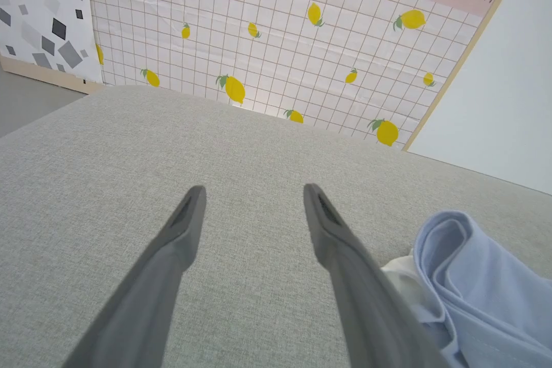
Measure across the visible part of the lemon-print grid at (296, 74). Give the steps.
True size ≈ 128.3 cm
Edges: (102, 74), (450, 74)
Apparent size = 450 - 102 = 348 px
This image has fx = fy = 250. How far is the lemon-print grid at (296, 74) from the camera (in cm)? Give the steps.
Depth = focal length · true size / apparent size = 250 · 128.3 / 348 = 92.2 cm
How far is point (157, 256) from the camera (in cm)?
7.2
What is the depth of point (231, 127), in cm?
37.8
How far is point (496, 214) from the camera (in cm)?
32.5
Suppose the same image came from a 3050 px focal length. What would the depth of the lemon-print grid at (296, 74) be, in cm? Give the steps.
Depth = focal length · true size / apparent size = 3050 · 128.3 / 348 = 1124.5 cm
